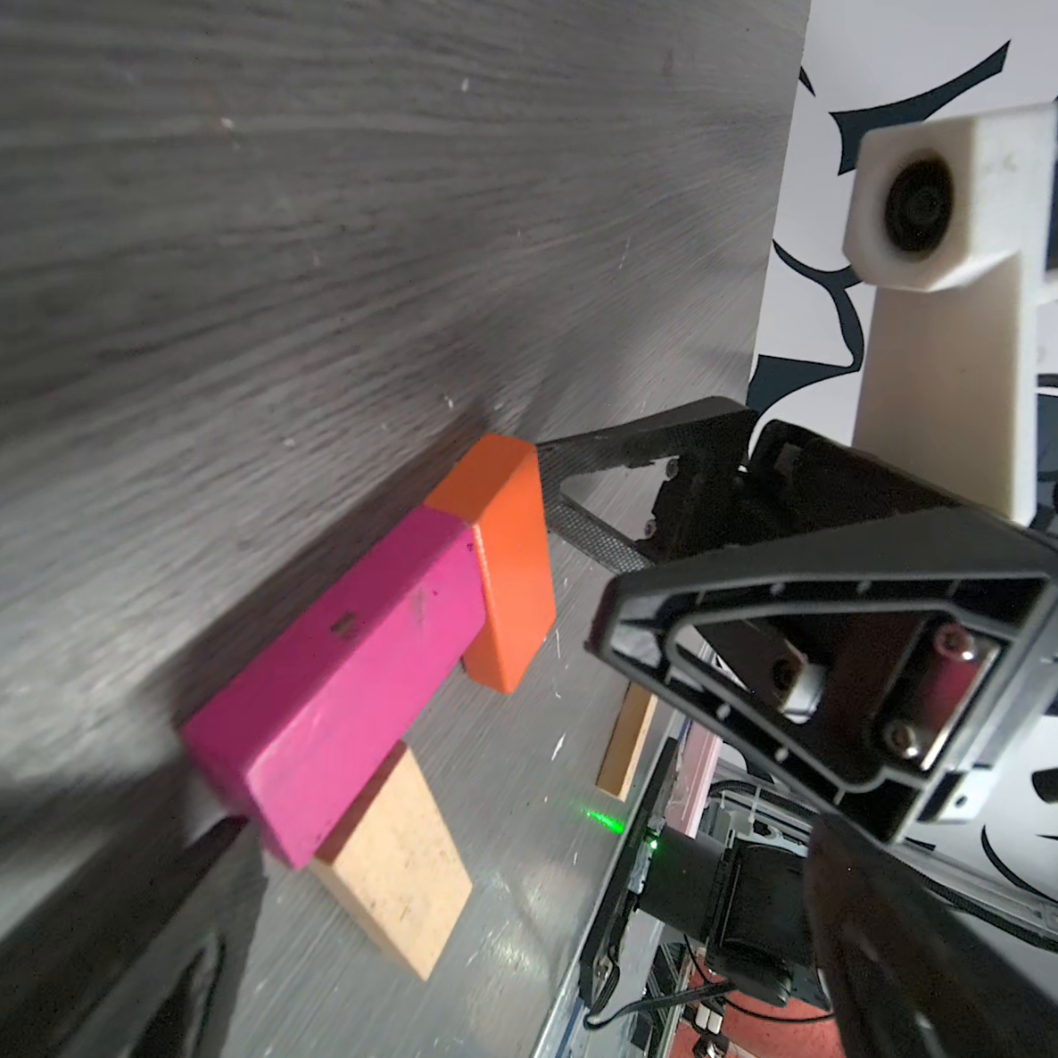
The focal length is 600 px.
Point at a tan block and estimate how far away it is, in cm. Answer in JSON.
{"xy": [386, 863], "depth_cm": 12.4}
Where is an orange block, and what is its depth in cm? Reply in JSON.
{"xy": [493, 492], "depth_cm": 12.8}
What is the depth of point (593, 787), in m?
0.342
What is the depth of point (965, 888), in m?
0.700
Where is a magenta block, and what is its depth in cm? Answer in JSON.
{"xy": [291, 738], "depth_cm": 8.9}
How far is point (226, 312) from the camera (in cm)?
8.0
